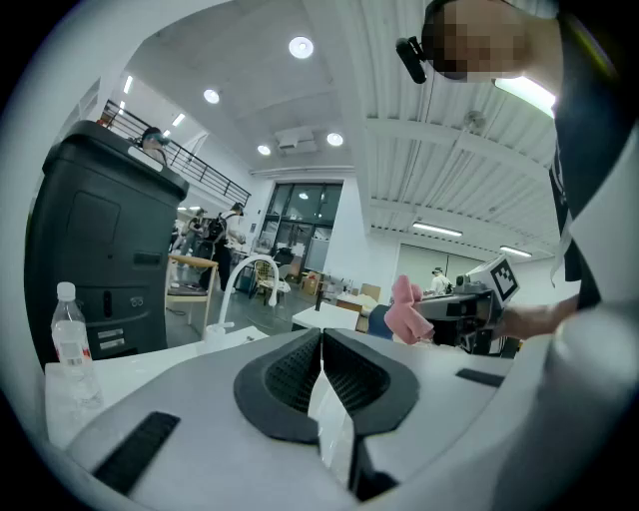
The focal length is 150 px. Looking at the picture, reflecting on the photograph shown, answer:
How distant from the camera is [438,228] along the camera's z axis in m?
3.102

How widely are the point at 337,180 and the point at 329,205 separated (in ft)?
3.535

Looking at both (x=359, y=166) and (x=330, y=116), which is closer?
(x=359, y=166)

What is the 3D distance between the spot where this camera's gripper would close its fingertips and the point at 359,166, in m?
2.617

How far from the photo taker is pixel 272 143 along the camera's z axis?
15.417 feet

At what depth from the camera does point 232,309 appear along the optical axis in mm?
1955

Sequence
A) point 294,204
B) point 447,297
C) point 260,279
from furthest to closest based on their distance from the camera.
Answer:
point 294,204 > point 260,279 > point 447,297

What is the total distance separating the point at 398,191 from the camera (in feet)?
9.136

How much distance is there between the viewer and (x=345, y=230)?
5.384m

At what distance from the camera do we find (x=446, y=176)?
6.127ft

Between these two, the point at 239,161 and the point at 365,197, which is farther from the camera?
the point at 239,161

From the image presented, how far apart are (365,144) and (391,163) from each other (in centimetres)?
72.3

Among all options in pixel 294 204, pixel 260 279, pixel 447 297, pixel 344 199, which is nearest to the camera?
pixel 447 297

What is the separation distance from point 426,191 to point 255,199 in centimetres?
693.6

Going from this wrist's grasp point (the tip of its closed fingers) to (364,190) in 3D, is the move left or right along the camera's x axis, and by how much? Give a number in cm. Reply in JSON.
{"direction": "right", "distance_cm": 87.0}

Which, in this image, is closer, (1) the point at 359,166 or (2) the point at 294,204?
(1) the point at 359,166

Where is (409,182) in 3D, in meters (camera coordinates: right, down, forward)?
(1.661, -1.339, 2.398)

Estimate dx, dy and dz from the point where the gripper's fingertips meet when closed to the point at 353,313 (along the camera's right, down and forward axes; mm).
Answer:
(327, 550, 1316)

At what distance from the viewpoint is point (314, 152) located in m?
4.755

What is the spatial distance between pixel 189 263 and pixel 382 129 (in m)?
2.336

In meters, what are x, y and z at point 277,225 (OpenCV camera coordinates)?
(-1.915, -1.274, 6.401)

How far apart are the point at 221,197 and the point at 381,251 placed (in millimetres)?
7044

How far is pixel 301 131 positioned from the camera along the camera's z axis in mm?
3955

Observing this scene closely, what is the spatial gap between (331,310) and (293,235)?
514.5 centimetres

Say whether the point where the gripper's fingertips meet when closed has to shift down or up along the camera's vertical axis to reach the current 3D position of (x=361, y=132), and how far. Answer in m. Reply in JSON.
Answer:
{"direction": "up", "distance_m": 1.580}

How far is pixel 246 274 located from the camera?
2866mm

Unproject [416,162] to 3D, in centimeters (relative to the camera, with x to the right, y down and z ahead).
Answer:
(151.3, -144.6, 190.6)
